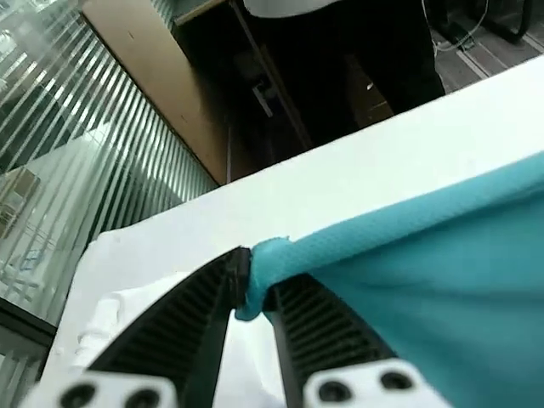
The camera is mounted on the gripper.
What is the distance between the camera and the surface at (397, 126) (cm)?
Answer: approximately 55.4 centimetres
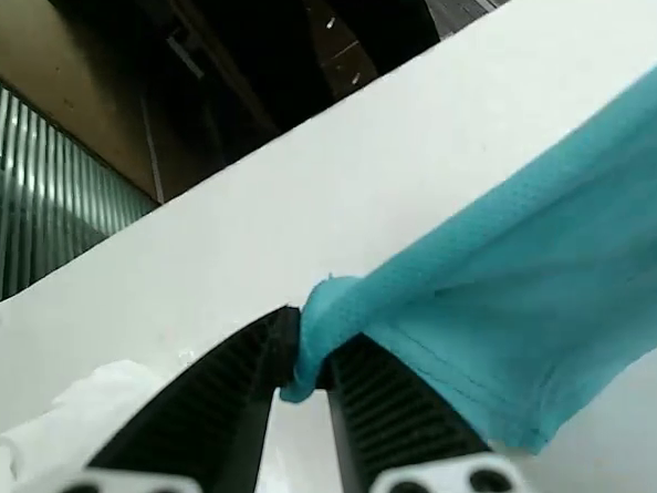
What is the distance between the camera and the surface at (85, 386) (cm)?
Answer: approximately 36.7 centimetres
